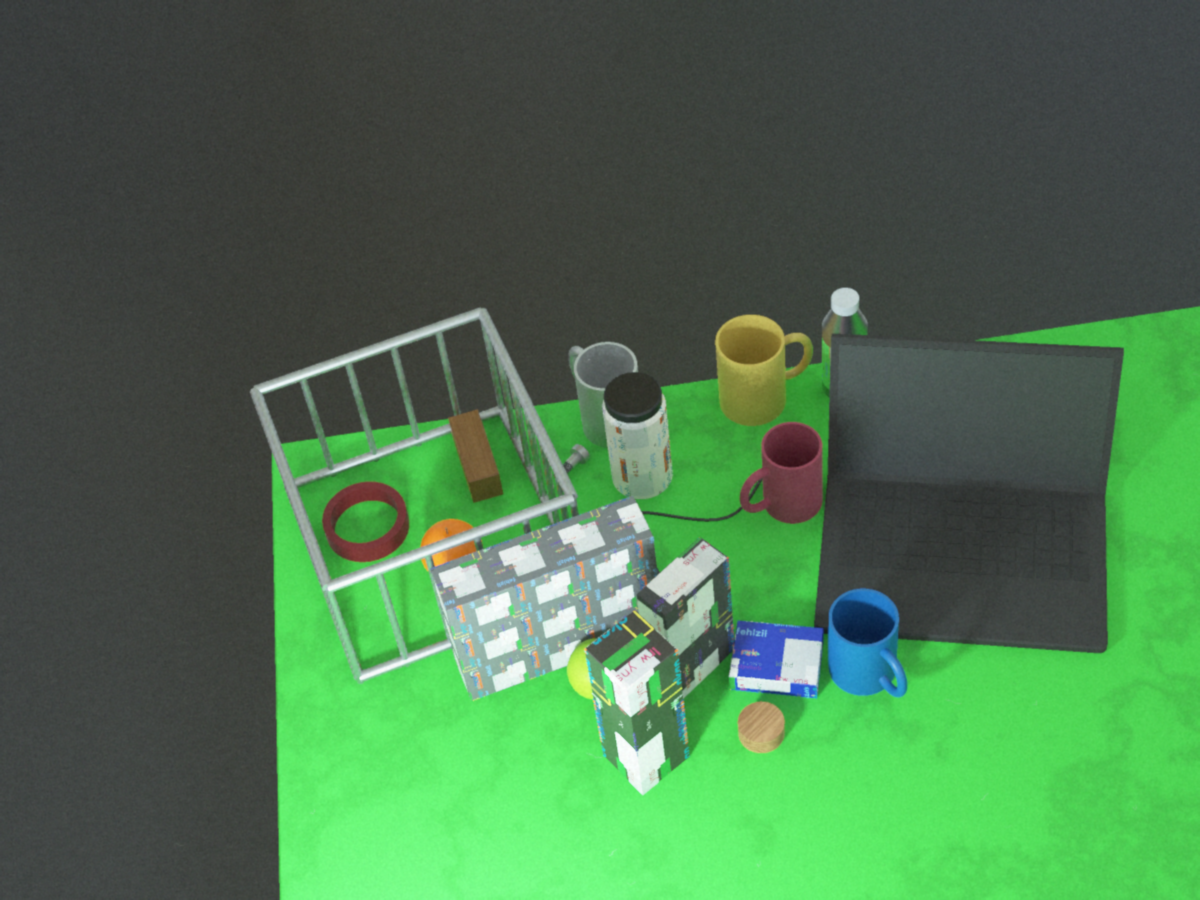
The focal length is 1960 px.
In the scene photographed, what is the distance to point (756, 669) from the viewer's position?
2.03 meters

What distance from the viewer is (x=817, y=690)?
2029mm

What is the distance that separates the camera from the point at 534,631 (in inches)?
79.13

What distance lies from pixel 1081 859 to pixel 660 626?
1.520ft

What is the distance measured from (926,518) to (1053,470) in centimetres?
14.7

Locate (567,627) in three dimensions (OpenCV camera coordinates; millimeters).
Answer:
(-34, 183, 2026)

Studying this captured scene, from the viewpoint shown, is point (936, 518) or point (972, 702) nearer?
point (972, 702)

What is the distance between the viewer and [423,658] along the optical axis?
2.09 m

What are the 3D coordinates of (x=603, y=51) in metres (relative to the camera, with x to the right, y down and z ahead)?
(0.007, -0.779, 3.832)

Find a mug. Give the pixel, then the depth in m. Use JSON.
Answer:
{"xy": [758, 381], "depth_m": 2.197}

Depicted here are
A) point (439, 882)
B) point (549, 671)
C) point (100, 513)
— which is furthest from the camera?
point (100, 513)

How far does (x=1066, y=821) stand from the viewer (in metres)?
1.92

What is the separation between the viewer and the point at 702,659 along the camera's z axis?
202.5 cm

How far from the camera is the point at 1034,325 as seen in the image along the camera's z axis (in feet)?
10.83

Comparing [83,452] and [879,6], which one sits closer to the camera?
[83,452]

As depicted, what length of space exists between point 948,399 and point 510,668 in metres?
0.55

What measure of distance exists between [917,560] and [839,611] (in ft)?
0.48

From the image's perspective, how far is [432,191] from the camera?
3.63 m

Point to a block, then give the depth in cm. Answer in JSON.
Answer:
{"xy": [475, 456], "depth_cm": 221.5}
